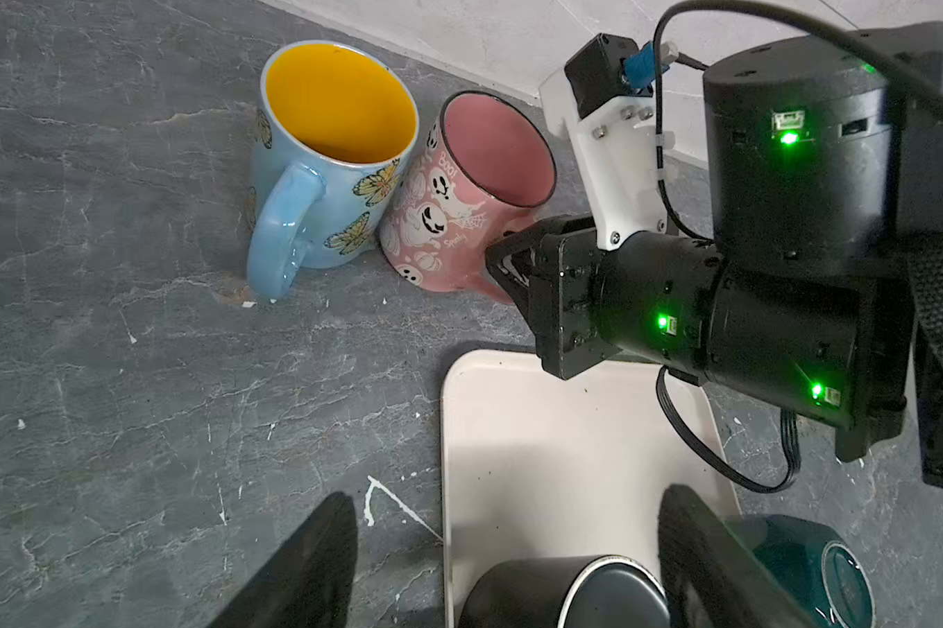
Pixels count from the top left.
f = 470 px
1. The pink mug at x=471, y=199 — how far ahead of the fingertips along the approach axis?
0.200 metres
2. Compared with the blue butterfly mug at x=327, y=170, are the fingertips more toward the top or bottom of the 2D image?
bottom
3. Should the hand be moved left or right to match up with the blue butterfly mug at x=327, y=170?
left
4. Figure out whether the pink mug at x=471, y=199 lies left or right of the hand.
left
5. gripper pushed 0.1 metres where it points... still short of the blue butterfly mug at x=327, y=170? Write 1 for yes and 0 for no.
1
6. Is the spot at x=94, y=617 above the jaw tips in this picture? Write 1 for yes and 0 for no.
0
